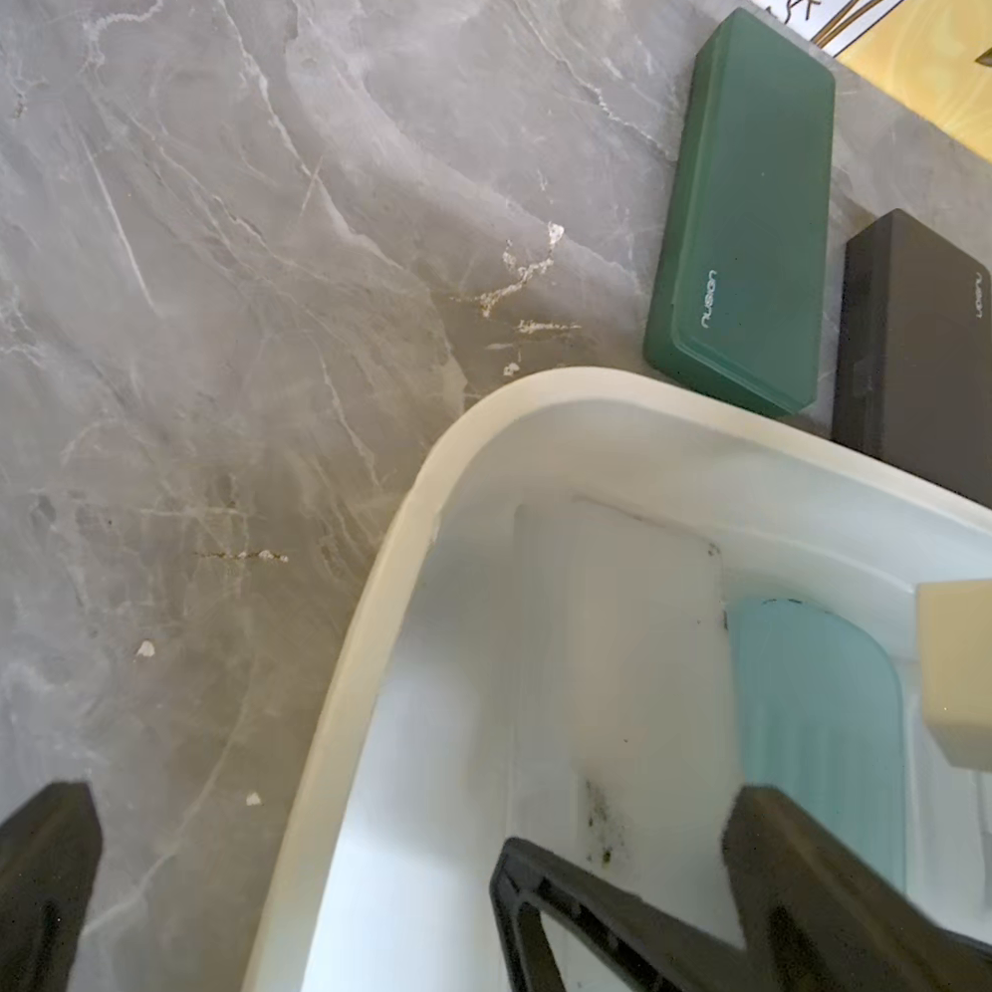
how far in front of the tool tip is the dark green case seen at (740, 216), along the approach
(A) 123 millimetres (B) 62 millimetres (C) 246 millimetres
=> C
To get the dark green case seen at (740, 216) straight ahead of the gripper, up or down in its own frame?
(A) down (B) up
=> B
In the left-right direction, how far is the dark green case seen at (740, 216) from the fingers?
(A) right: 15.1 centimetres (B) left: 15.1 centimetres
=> A
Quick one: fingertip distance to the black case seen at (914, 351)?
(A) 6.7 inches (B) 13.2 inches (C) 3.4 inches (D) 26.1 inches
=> B
